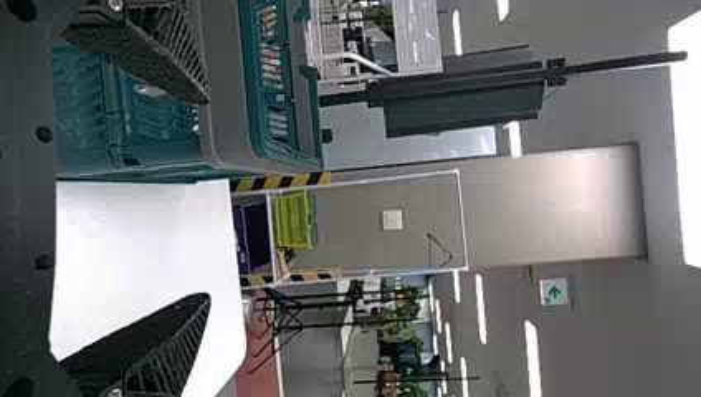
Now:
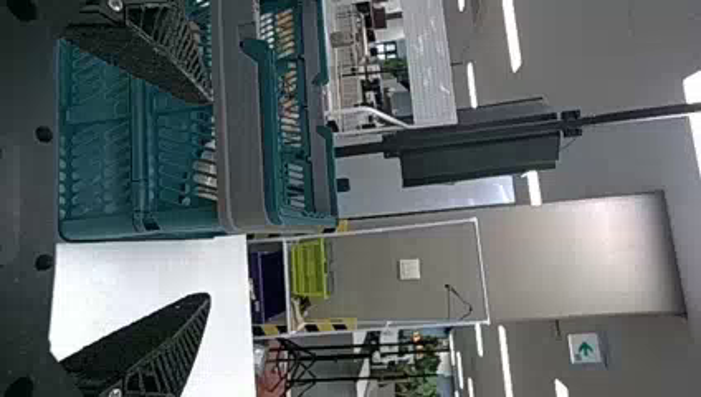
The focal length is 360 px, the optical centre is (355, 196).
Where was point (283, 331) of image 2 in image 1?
[269, 281]
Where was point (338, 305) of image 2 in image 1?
[322, 255]
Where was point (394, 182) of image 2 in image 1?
[377, 133]
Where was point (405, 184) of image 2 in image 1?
[389, 134]
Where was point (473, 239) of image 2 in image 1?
[455, 189]
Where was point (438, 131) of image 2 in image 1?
[424, 79]
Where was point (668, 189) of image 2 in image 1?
[643, 141]
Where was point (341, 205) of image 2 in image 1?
[325, 155]
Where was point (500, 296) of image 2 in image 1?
[478, 245]
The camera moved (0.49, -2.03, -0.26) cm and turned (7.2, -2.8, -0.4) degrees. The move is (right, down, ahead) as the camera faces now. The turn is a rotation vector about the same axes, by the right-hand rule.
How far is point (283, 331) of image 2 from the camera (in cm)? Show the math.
Match in image 1: (269, 281)
Lens distortion: small
Corrected for the turn = (269, 281) rotated by (-7.2, 2.8, 0.4) degrees = (284, 329)
Shift in y = 329 - 331 = -2 px, too small to triangulate
Depth by eye ≈ 225.1 cm
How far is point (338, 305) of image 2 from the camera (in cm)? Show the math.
Match in image 1: (322, 255)
Lens distortion: small
Corrected for the turn = (322, 255) rotated by (-7.2, 2.8, 0.4) degrees = (338, 302)
Shift in y = 302 - 305 = -3 px, too small to triangulate
Depth by eye ≈ 234.1 cm
